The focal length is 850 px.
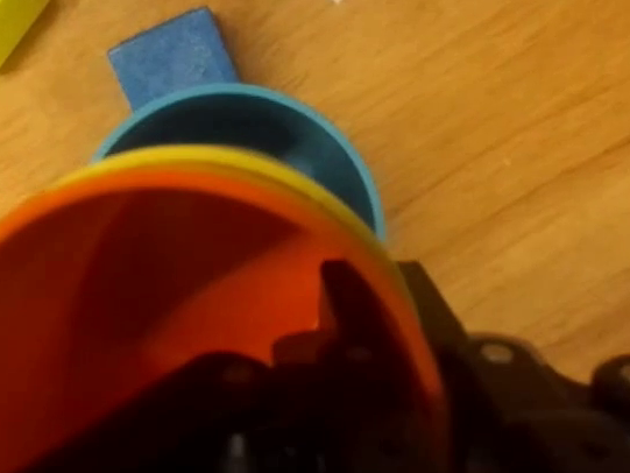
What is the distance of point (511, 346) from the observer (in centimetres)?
13.5

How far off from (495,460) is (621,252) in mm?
203

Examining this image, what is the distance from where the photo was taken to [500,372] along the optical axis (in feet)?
0.42

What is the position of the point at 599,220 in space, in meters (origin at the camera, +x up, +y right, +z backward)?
(0.005, 0.093, -0.297)

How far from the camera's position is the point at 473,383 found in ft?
0.41

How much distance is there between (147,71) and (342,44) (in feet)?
0.22

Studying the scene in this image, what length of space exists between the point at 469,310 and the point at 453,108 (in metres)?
0.07

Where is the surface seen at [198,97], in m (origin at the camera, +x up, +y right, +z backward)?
(0.034, -0.028, -0.204)

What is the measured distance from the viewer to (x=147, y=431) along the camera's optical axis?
0.347 ft

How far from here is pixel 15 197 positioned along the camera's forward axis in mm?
288

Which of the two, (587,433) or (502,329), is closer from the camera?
(587,433)

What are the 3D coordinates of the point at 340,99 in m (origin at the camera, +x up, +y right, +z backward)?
(0.046, 0.008, -0.287)

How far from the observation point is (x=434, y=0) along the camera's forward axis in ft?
0.93

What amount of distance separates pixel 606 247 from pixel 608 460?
0.21m

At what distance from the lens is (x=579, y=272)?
11.79 inches

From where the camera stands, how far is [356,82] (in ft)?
0.94

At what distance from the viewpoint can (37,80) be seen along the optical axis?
28.2 centimetres

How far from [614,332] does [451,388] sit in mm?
191

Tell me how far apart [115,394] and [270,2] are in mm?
145
